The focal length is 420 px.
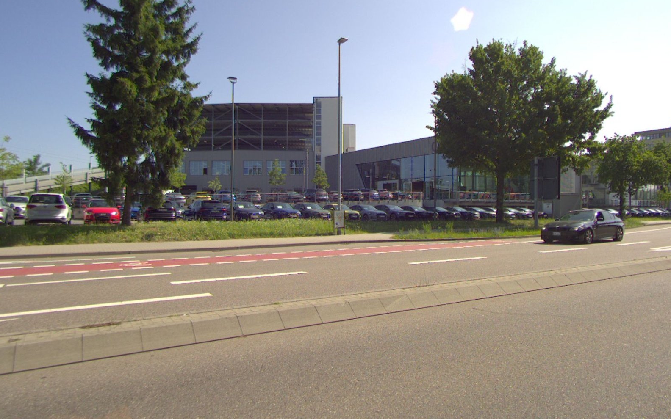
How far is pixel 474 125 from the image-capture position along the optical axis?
2888 cm

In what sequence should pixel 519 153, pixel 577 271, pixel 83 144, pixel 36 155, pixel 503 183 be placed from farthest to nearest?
pixel 36 155, pixel 503 183, pixel 519 153, pixel 83 144, pixel 577 271

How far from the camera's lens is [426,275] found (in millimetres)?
8343

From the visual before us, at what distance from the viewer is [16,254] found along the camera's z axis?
42.3 feet

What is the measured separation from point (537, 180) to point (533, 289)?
78.7 feet

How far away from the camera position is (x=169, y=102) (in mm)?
17423

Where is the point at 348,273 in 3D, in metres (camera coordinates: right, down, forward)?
(0.27, 1.27, 8.75)

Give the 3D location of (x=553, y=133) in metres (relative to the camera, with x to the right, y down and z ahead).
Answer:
(14.82, -5.03, 29.03)

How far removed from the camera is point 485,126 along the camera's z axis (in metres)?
31.7

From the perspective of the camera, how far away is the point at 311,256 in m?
12.1

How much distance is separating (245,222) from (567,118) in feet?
75.6

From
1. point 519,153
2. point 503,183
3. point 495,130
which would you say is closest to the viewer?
point 495,130

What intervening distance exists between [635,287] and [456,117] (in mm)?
23437

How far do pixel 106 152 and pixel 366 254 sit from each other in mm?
12124

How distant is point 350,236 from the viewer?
796 inches

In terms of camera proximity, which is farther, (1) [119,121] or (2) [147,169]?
(2) [147,169]

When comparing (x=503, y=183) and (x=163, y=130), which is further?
(x=503, y=183)

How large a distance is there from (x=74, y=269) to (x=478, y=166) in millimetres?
31021

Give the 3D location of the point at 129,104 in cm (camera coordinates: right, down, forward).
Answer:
(-838, -409, 1650)

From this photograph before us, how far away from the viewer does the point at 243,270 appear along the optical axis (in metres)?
9.01

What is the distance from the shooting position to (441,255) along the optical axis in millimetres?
12217

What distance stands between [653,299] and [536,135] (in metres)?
26.2
